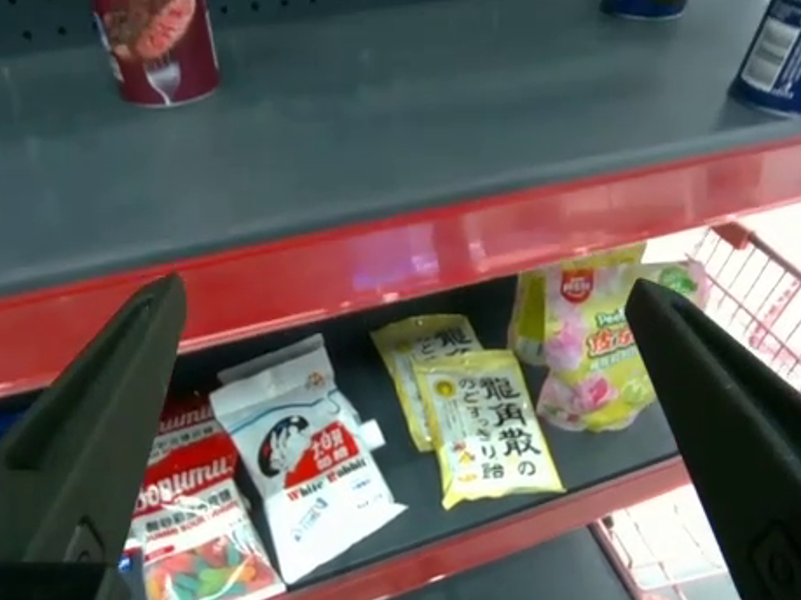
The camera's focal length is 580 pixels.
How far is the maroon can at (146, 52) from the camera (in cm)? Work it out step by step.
Physical size ≈ 6.2 cm
Edge pixels: (107, 52), (213, 52)
Apparent size = 213 - 107 = 106 px
Depth = focal length × physical size / apparent size = 580 × 6.2 / 106 = 33.9 cm
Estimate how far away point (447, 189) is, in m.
0.269
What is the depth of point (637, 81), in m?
0.360
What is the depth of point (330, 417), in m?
0.611
